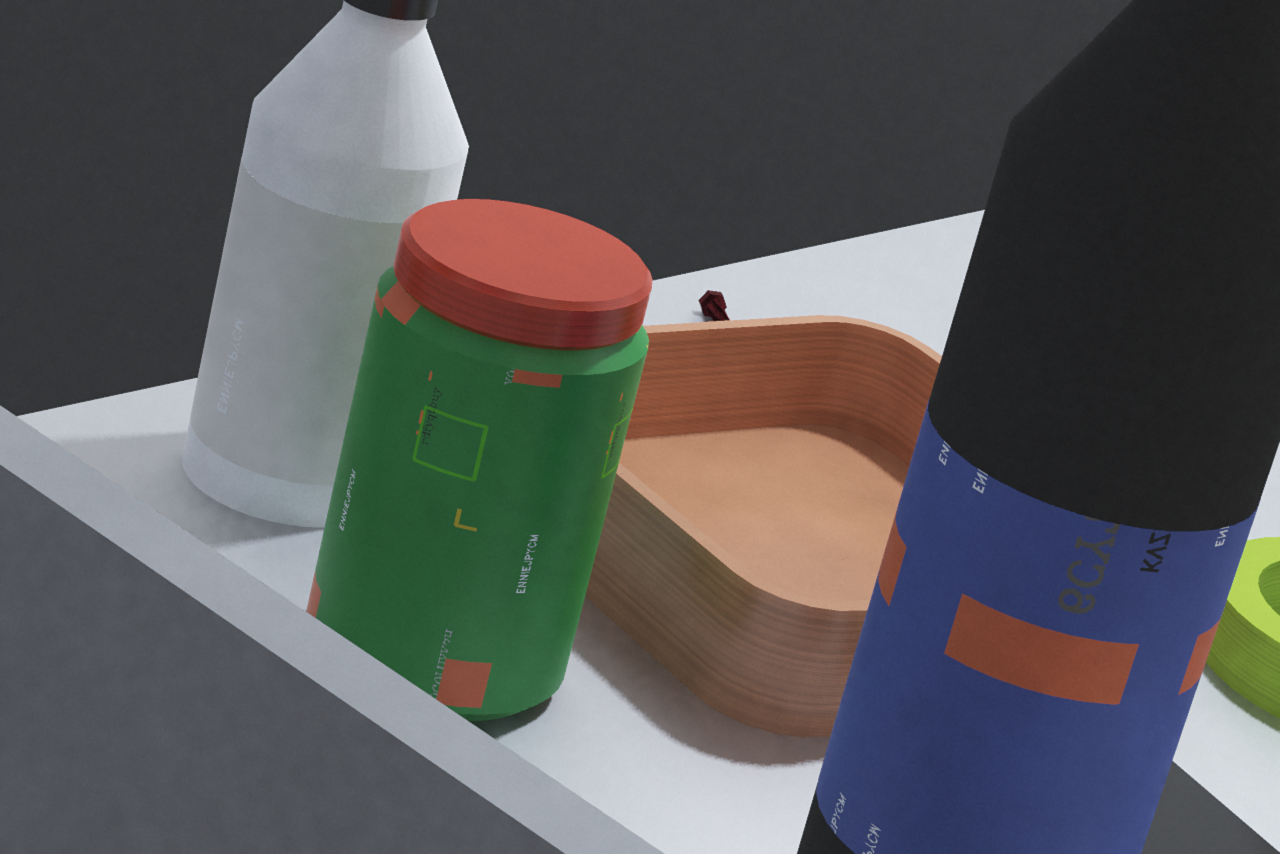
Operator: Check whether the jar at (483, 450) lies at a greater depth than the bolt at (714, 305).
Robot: no
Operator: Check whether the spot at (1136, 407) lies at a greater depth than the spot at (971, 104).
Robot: no
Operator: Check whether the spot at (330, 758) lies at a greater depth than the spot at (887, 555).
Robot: no
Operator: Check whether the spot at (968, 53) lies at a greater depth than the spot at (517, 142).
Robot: yes
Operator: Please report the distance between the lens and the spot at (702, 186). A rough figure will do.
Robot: 12 feet
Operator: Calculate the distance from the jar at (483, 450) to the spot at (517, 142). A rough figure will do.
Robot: 8 feet
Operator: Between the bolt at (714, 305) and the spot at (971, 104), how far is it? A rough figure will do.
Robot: 9 feet
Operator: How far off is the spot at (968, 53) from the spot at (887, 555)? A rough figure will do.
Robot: 11 feet
